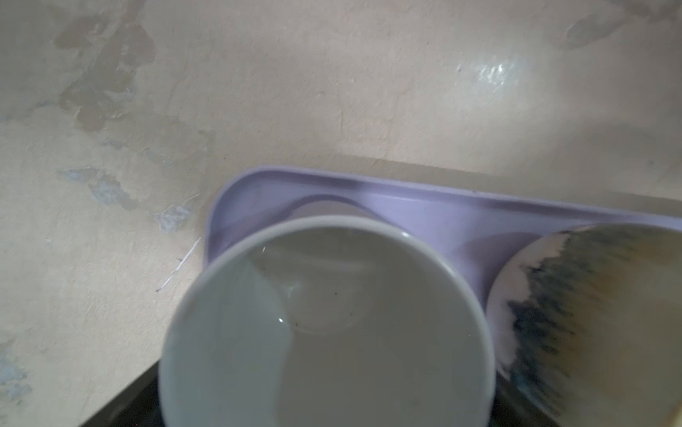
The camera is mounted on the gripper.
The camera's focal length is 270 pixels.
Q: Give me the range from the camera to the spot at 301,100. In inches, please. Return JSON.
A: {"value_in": 5.6}
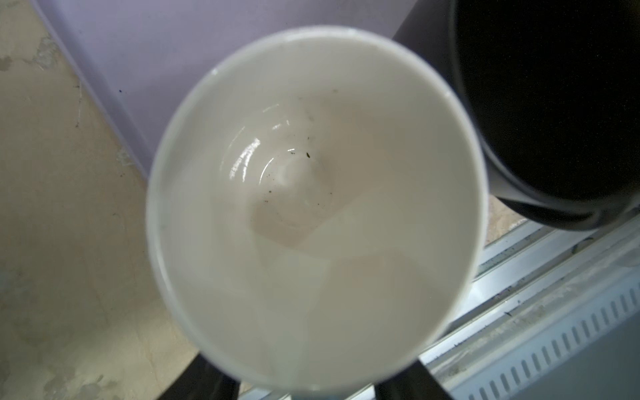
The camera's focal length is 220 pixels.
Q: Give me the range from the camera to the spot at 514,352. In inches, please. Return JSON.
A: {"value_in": 7.6}
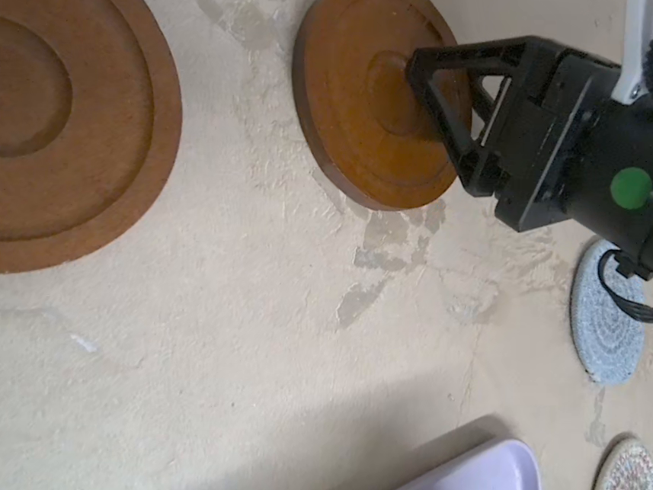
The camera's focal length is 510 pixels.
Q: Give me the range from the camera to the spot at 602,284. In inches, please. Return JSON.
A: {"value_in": 13.8}
